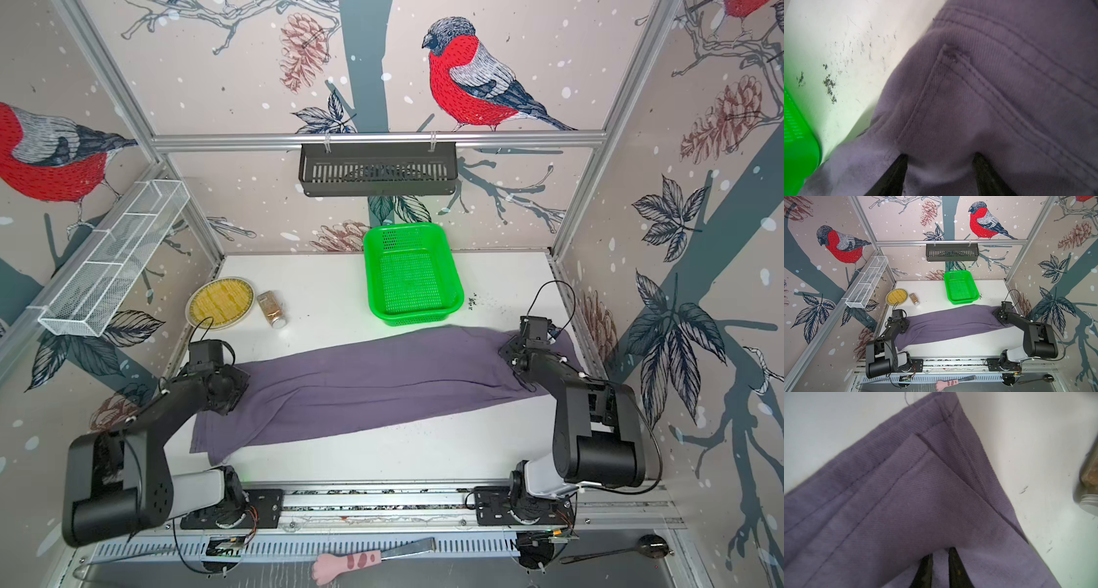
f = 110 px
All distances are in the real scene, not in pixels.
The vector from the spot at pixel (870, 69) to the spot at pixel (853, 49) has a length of 2 inches.
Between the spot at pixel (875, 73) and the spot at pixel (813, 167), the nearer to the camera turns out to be the spot at pixel (875, 73).
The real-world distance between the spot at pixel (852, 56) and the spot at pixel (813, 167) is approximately 7 inches.
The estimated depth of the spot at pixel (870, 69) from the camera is 6 inches.
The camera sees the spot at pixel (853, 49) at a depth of 6 inches.
